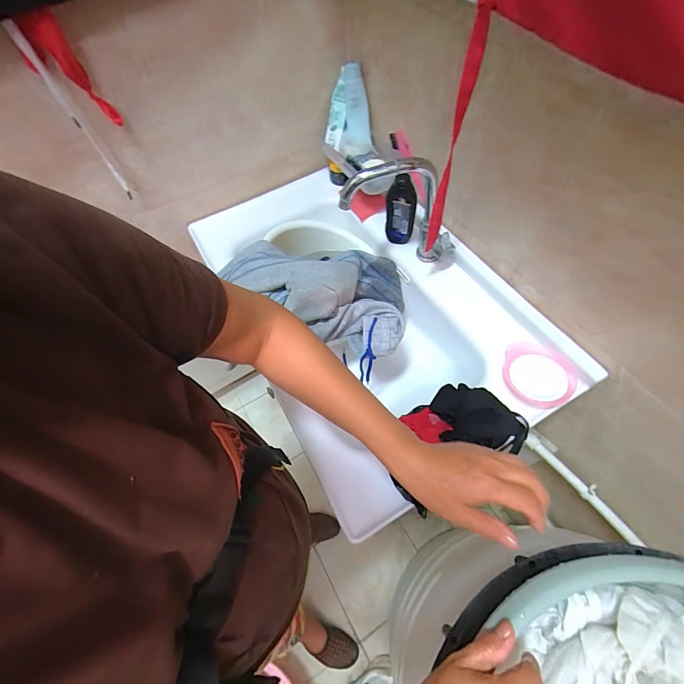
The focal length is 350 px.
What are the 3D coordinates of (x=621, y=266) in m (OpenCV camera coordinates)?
(0.385, -0.104, 0.481)

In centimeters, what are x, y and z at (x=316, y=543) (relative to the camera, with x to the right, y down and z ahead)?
(-8.7, 68.2, 118.1)

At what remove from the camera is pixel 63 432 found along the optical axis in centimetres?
19.2

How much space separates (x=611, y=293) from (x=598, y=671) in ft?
1.487

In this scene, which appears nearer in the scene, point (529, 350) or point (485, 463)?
point (485, 463)

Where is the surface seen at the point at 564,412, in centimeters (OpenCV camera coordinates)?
(45.8, 14.5, 71.8)

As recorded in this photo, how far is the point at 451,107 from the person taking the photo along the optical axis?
1.884 feet

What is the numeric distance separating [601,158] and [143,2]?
0.724m

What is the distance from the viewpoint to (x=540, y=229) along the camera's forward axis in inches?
22.47

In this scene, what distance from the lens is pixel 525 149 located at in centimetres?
55.2

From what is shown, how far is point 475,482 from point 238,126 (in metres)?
0.832

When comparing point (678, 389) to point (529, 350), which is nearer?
point (678, 389)

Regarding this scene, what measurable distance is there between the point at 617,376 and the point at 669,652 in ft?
1.202

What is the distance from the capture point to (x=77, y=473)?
0.654 feet

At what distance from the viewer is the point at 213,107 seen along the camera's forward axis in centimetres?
71.9

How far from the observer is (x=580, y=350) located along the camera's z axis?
60.8 cm

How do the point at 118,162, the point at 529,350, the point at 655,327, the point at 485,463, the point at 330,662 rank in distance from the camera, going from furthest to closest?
the point at 330,662 > the point at 118,162 > the point at 529,350 > the point at 655,327 > the point at 485,463

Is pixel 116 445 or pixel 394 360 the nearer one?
pixel 116 445

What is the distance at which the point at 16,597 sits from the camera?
174 millimetres

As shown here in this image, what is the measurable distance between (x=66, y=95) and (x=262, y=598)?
789 mm

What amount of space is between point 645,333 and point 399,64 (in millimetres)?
602

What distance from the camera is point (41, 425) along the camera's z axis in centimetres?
18.3

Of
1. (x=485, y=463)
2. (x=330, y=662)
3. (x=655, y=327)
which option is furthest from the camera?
(x=330, y=662)
